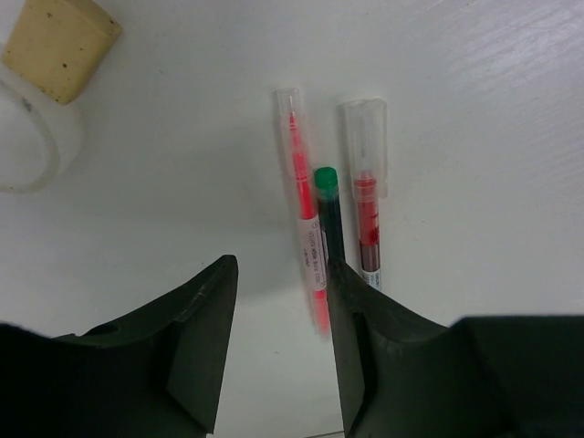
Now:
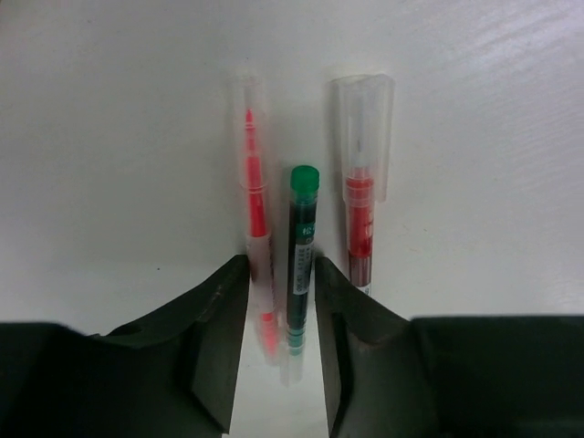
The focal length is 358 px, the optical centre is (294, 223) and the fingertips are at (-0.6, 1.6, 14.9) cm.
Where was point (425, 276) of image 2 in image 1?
[427, 262]
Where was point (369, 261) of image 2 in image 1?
[377, 248]
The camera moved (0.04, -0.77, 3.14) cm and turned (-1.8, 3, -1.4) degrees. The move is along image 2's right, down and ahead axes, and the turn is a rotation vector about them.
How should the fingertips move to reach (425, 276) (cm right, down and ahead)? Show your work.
In image 1: (427, 262)
Lens distortion: small
With the camera's turn undone = (427, 262) rotated by (1.8, -3, 1.4) degrees = (405, 253)
Shift in y = 253 - 276 = -23 px
Pixels from centre = 253 - 223 = 30 px
Depth = (focal length * move down - pixels from centre * move ahead) / shift = (358 * (-0.77) - 30 * 3.14) / (-23) = (-275.66 - 94.2) / (-23) = -369.86 / (-23) = 16.1 cm
Right of the camera = (x - centre x) * depth / focal length = (425 - 294) * 16.1 / 358 = 5.9 cm
Down from the camera = (y - centre y) * depth / focal length = (276 - 223) * 16.1 / 358 = 2.4 cm
From the fingertips = (right, down, depth) - fingertips = (5.9, 2.4, 16.1) - (-0.6, 1.6, 14.9) = (6.5, 0.8, 1.2) cm
Would closing now pinch that exact spot? no
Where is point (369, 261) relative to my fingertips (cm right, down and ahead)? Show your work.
In image 1: (377, 248)
Lens distortion: small
With the camera's turn undone = (377, 248) rotated by (1.8, -3, 1.4) degrees = (357, 238)
Shift in y = 238 - 261 = -23 px
Pixels from centre = 238 - 223 = 15 px
Depth = (focal length * move down - pixels from centre * move ahead) / shift = (358 * (-0.77) - 15 * 3.14) / (-23) = (-275.66 - 47.1) / (-23) = -322.76 / (-23) = 14.0 cm
Right of the camera = (x - centre x) * depth / focal length = (369 - 294) * 14.0 / 358 = 2.9 cm
Down from the camera = (y - centre y) * depth / focal length = (261 - 223) * 14.0 / 358 = 1.5 cm
From the fingertips = (right, down, depth) - fingertips = (2.9, 1.5, 14.0) - (-0.6, 1.6, 14.9) = (3.5, -0.1, -0.9) cm
Would closing now pinch that exact spot? maybe
